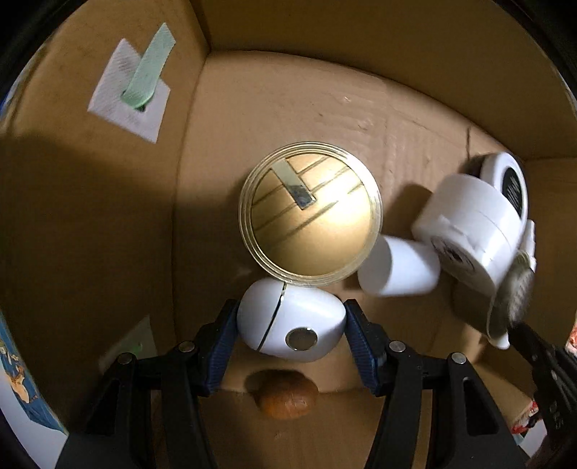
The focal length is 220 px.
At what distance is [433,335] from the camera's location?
5.69 inches

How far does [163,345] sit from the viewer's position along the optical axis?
0.103 metres

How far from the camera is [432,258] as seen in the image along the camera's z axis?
0.337 feet

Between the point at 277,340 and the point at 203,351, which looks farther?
the point at 277,340

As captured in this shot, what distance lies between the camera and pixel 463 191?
0.086 meters

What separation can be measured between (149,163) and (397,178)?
0.133 meters

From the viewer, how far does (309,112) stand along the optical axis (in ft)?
0.357

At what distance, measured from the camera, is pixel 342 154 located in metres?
0.086

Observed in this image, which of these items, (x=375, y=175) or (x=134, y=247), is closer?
(x=134, y=247)

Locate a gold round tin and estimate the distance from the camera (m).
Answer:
(310, 213), 0.089 m

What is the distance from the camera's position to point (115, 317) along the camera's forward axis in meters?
0.064

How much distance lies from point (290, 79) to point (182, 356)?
0.147 m

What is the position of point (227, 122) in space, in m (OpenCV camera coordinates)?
(-0.034, -0.066, 0.106)

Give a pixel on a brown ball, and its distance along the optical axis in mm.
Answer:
(289, 397), 110 mm

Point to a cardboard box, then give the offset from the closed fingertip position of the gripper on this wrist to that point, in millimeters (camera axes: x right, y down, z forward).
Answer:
[108, 217], offset (-64, -44, -72)

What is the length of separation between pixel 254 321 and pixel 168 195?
7.6cm

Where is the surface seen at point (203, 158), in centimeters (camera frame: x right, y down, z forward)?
(-4.7, -4.6, 10.9)

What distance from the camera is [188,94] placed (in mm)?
91

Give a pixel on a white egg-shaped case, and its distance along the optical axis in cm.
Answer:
[289, 325], 9.6 cm

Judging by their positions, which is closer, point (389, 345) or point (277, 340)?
point (389, 345)

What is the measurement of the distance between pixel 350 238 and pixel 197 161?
0.089 metres
